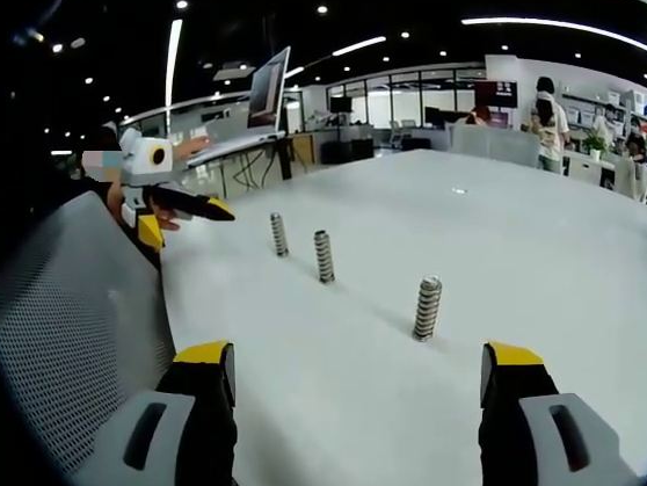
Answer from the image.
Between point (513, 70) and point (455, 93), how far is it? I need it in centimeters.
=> approx 148 cm
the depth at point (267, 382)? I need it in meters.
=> Roughly 0.16 m.
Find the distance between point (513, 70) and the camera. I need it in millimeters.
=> Roughly 2579 mm.
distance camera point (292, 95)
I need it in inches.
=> About 202 in from the camera.
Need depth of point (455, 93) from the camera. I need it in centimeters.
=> 392 cm from the camera.
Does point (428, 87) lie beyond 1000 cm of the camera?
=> No.
